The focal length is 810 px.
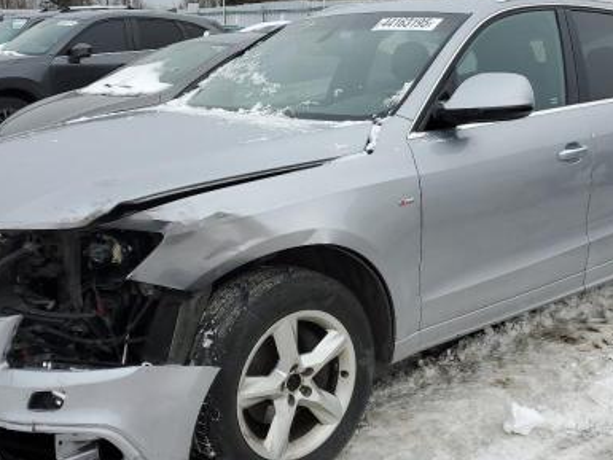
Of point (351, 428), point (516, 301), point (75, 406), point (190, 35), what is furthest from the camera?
point (190, 35)

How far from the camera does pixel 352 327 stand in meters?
2.95

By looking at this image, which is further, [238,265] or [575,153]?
[575,153]

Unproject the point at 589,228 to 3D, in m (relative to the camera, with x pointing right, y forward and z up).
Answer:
(1.40, 3.97, 0.01)

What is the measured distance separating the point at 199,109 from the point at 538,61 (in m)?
1.63

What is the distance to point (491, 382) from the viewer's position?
3753mm

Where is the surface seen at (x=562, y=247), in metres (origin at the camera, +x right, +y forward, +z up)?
(1.23, 3.83, -0.08)

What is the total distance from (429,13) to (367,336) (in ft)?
5.29

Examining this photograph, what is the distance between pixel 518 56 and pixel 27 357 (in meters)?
2.55

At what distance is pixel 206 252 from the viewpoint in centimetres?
252

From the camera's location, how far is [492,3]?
3.73 meters

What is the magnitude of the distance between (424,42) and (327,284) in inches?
51.5

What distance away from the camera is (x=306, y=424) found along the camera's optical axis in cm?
301

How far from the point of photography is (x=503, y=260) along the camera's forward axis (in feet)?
11.6

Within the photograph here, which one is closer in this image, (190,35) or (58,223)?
(58,223)

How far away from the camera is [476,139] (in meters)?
3.37

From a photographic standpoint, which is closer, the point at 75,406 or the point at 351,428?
the point at 75,406

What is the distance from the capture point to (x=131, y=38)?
10.3 meters

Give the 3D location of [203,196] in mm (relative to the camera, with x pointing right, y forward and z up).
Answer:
(-331, 2597, 106)

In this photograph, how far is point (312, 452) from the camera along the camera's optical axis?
2905 mm

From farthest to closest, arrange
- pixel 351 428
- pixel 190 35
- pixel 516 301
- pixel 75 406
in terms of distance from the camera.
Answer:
pixel 190 35 → pixel 516 301 → pixel 351 428 → pixel 75 406

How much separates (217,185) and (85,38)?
813cm

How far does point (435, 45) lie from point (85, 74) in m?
7.28
